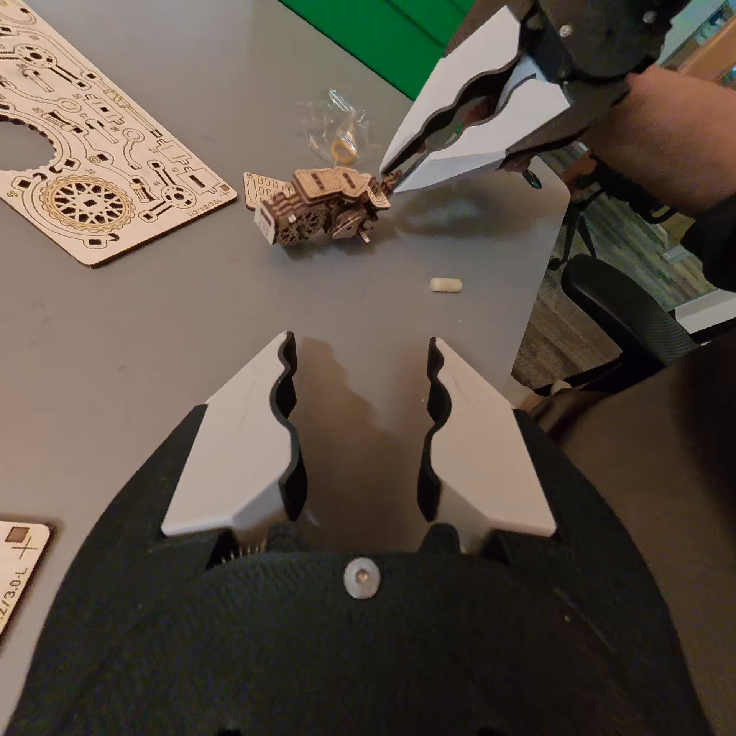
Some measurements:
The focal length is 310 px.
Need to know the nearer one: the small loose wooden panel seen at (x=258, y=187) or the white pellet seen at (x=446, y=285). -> When the small loose wooden panel seen at (x=258, y=187) and the white pellet seen at (x=446, y=285) are compared by distance to the camera, the closer is the small loose wooden panel.
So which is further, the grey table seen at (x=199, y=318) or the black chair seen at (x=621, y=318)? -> Of the grey table seen at (x=199, y=318) and the black chair seen at (x=621, y=318), the more distant from the viewpoint is the black chair.
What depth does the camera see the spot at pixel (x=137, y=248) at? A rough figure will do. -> Measured from the camera, the spot at pixel (x=137, y=248) is 150 millimeters away.
